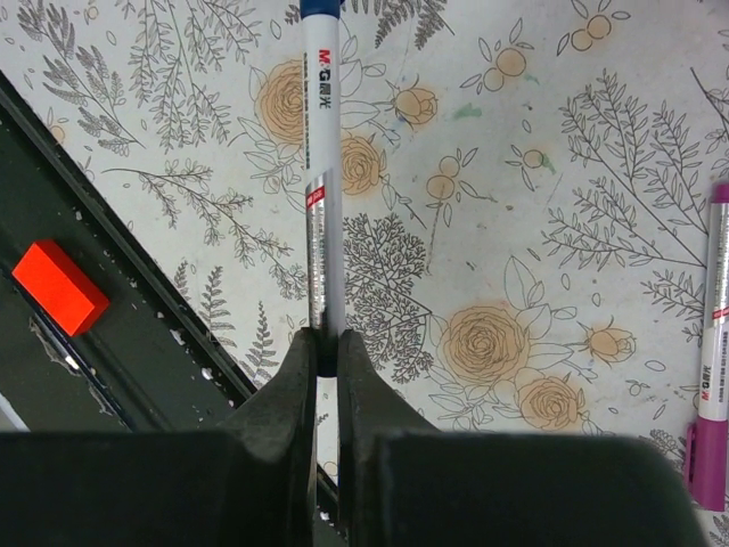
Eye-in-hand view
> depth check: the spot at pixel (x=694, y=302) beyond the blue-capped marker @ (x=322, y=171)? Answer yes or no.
yes
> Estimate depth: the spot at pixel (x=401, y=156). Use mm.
approx. 233mm
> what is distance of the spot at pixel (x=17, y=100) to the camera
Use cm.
approx. 26.0cm
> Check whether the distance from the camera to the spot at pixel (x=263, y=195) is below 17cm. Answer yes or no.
no
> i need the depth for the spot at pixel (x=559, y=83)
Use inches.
approx. 8.6in
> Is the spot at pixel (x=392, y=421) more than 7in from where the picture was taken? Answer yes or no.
no
